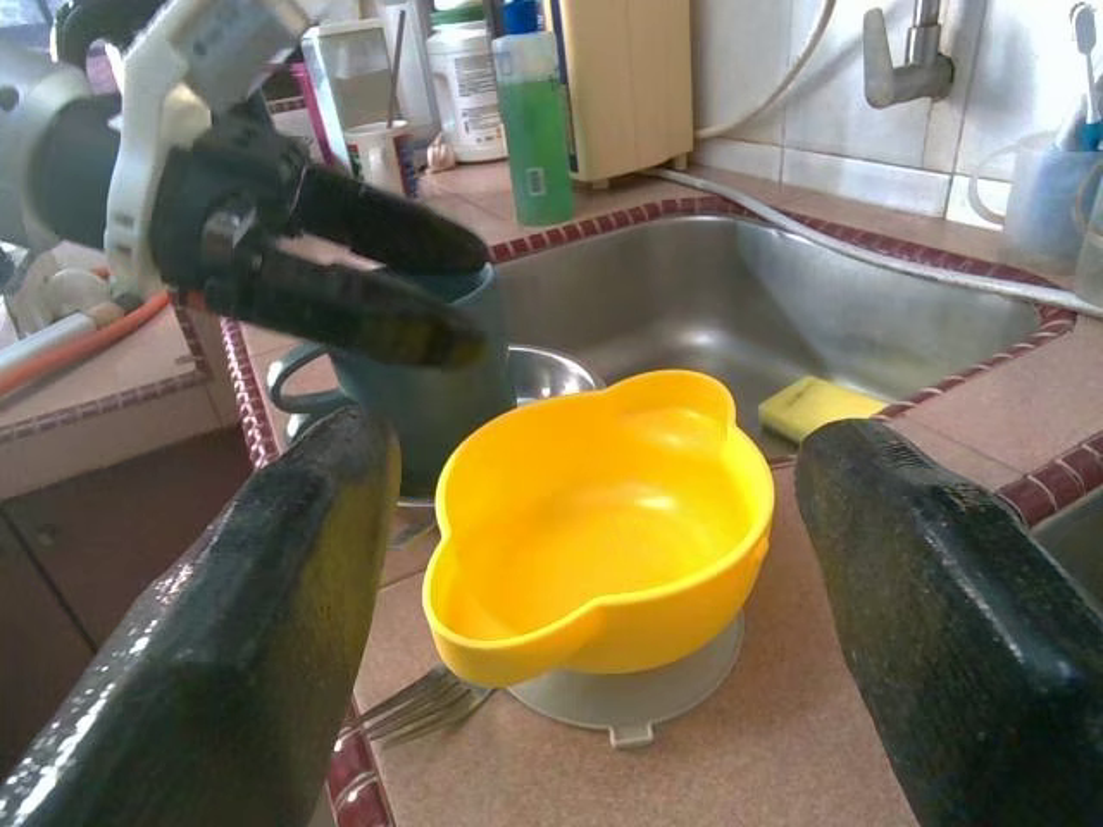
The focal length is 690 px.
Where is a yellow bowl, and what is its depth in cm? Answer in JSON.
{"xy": [604, 536], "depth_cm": 26.3}
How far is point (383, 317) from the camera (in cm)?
22.8
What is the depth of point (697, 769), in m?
0.21
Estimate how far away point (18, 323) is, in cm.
82.2
